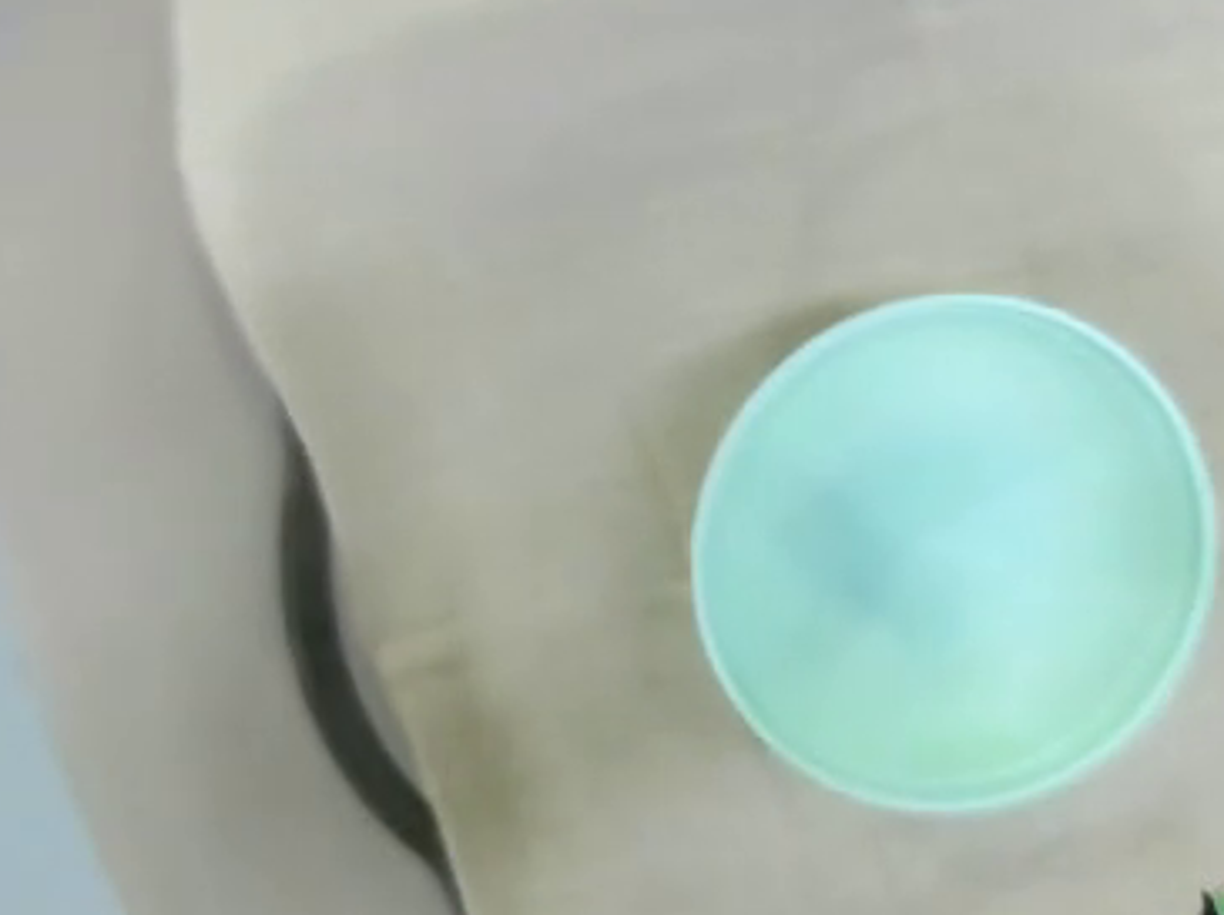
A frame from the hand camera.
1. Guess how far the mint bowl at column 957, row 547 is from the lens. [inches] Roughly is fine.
12
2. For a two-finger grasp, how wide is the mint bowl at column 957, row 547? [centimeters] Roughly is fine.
12
